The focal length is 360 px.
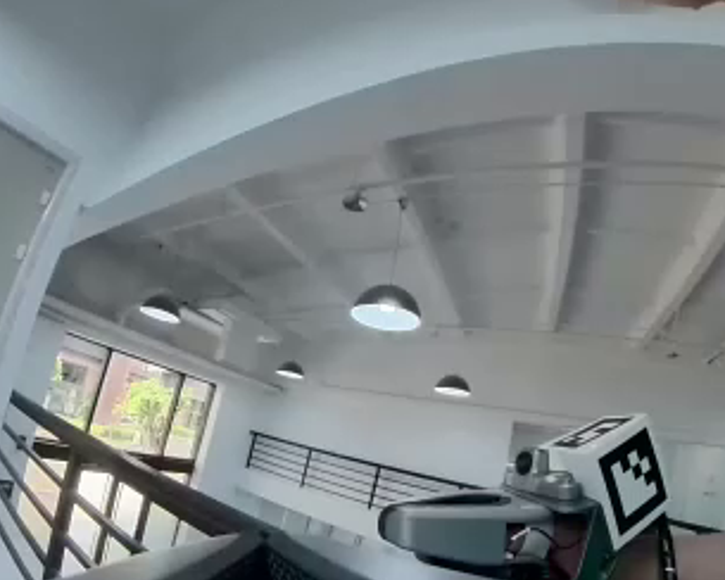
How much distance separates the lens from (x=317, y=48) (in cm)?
135.3

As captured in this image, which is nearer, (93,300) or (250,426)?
(93,300)

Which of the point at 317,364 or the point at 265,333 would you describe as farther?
the point at 317,364

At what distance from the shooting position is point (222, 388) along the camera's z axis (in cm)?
665.7

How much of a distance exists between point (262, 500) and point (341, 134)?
729.4cm

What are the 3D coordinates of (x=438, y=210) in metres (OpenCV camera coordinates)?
(0.809, -0.842, 3.950)

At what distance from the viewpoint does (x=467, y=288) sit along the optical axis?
5.295 meters

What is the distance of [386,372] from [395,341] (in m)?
0.624

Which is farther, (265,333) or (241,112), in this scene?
(265,333)

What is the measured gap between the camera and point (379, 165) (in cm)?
321.2

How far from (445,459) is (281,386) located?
3617 mm

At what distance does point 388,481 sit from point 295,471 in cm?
189.8

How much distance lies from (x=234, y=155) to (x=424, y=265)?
3607mm

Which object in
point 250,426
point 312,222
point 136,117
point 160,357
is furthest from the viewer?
point 250,426

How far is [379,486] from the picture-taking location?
5863 mm

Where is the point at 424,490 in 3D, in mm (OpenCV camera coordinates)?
(1183, 3306, 5586)

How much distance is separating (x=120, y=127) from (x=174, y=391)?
5.364m

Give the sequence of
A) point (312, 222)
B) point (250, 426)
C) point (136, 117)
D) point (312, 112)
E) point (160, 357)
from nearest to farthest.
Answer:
point (312, 112)
point (136, 117)
point (312, 222)
point (160, 357)
point (250, 426)

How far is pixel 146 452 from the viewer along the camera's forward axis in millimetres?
5147

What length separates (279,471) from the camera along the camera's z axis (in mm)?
6517

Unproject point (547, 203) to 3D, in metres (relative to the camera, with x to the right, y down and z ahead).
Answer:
(1.850, -0.884, 3.619)

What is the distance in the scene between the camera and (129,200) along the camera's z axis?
5.301 feet

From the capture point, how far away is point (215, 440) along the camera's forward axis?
248.33 inches
